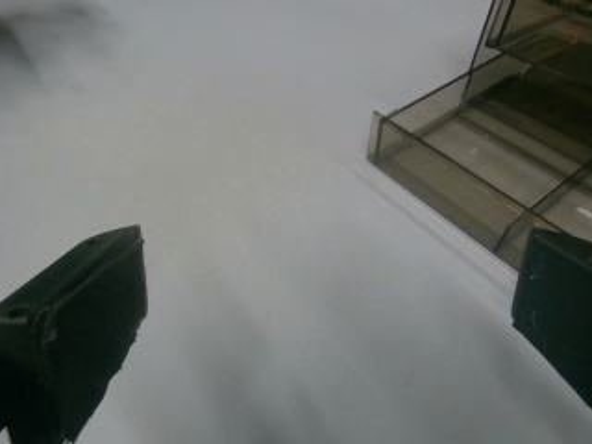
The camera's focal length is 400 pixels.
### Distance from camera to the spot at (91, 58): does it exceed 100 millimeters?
yes

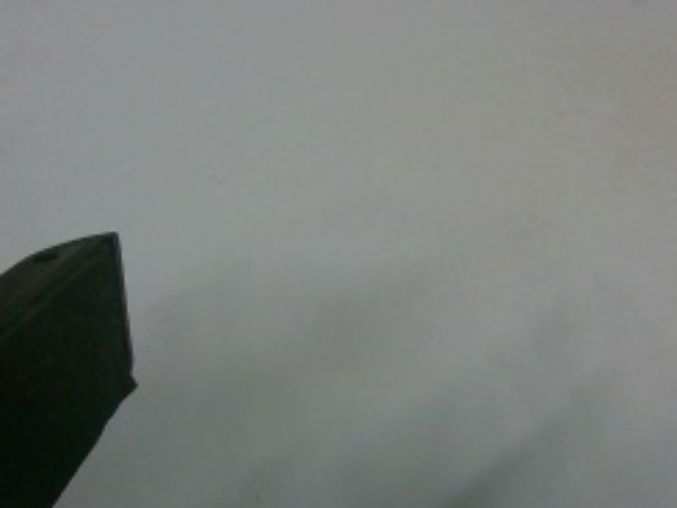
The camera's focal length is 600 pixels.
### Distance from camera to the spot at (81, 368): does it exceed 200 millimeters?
no

